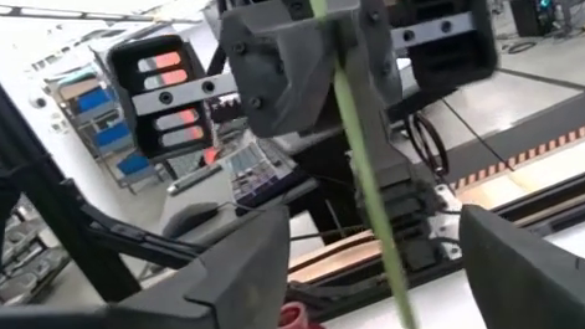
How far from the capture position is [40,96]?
407.6 cm

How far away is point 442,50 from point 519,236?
5.91 inches

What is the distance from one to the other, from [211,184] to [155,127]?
35.04 inches

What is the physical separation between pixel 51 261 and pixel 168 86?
425.2 centimetres

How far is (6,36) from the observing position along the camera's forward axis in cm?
395.5

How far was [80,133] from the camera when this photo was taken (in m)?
4.439

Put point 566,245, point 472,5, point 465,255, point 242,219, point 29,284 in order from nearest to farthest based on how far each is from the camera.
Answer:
1. point 465,255
2. point 472,5
3. point 566,245
4. point 242,219
5. point 29,284

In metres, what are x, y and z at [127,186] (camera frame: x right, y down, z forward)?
(-1.907, 0.260, 4.932)

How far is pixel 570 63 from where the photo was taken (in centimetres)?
300.1

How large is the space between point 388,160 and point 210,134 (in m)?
0.302

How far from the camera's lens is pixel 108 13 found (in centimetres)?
434.7

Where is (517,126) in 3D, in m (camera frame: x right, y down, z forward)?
(1.498, -0.255, 2.509)

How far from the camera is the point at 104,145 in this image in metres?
4.563

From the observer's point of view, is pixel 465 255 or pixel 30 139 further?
pixel 30 139

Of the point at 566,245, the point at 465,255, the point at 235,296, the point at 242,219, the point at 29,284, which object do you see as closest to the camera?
the point at 235,296

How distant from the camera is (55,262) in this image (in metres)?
3.813

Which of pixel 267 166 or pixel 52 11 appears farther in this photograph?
pixel 52 11

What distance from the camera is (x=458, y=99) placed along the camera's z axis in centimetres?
346.2

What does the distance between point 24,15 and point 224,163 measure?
3.835 m

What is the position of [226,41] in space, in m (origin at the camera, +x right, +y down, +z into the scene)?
(-0.028, -0.054, 0.180)

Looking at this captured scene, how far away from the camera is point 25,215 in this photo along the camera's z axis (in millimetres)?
3827

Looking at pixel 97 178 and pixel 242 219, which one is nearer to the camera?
pixel 242 219

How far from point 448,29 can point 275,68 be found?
3.66 inches
